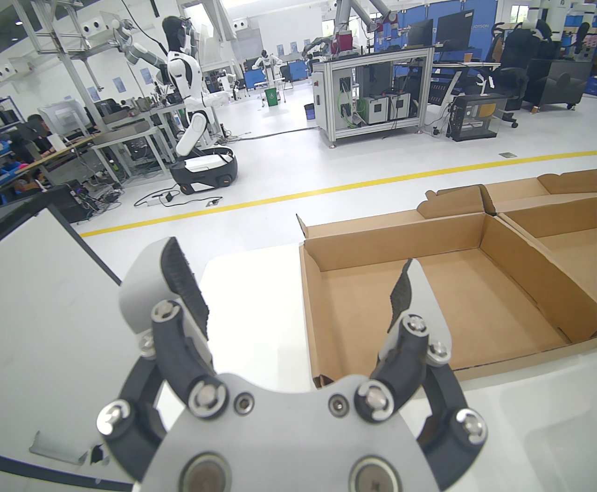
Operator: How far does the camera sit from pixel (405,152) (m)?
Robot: 2.38 metres.
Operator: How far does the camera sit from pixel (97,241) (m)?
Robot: 2.14 metres.
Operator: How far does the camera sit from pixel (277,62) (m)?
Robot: 5.40 metres.
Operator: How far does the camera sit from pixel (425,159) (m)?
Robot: 2.19 metres.
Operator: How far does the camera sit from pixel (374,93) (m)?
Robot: 2.76 metres.
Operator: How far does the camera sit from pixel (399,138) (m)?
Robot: 2.69 metres.
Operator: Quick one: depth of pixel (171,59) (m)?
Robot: 1.86 metres.
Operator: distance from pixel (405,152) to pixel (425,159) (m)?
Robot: 0.26 metres.
